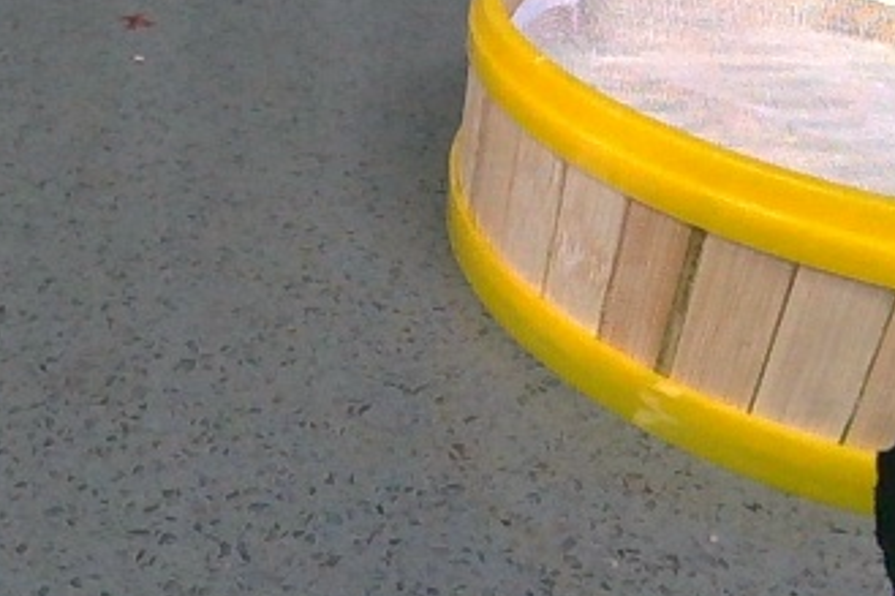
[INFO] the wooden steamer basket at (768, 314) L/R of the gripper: Right
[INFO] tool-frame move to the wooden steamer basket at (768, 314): Right by 3.1 inches, then down by 1.7 inches, then forward by 3.8 inches
